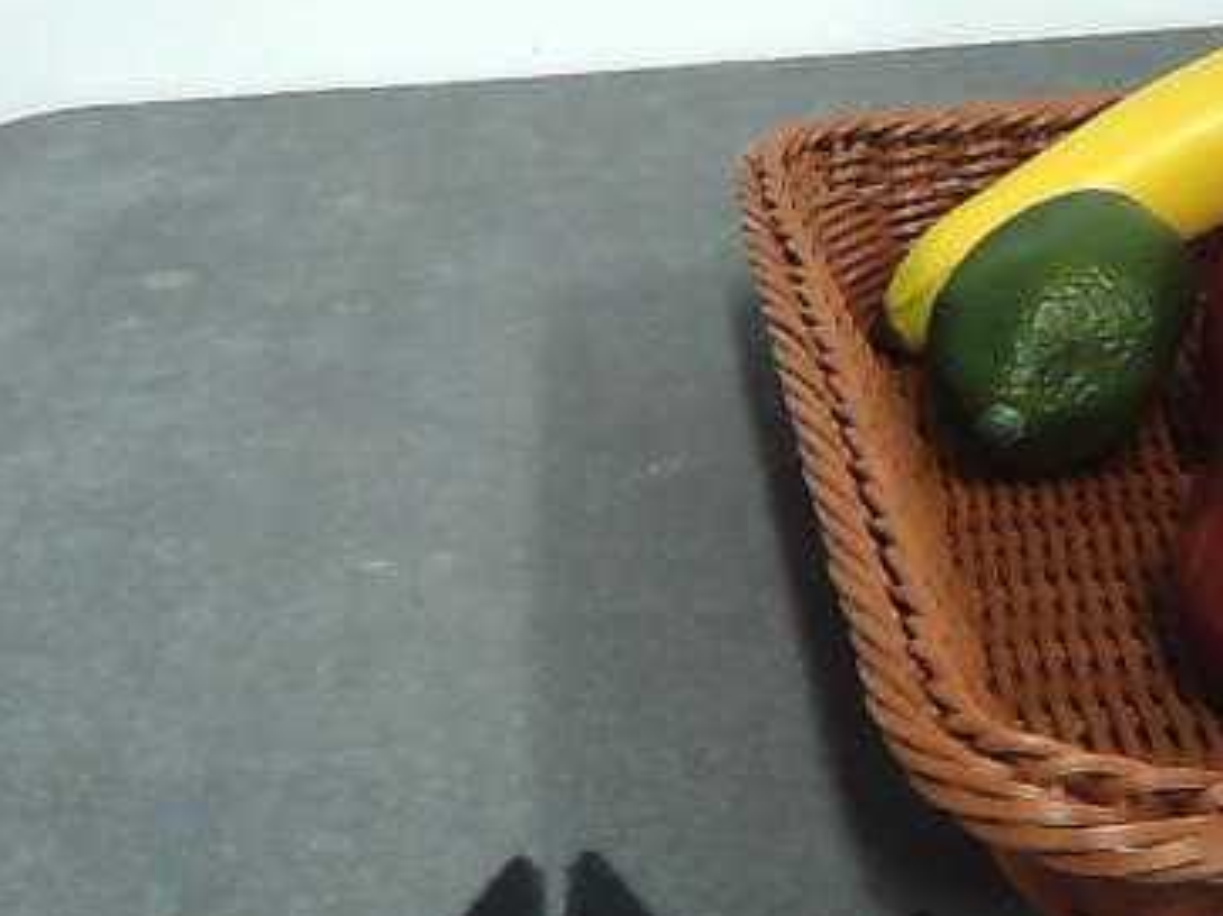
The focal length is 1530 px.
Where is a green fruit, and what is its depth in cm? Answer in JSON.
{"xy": [1059, 321], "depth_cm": 33.8}
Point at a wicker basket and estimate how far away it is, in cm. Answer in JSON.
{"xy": [1187, 843], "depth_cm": 20.4}
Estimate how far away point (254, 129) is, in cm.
67.9
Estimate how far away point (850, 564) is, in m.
0.26
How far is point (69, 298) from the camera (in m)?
0.52
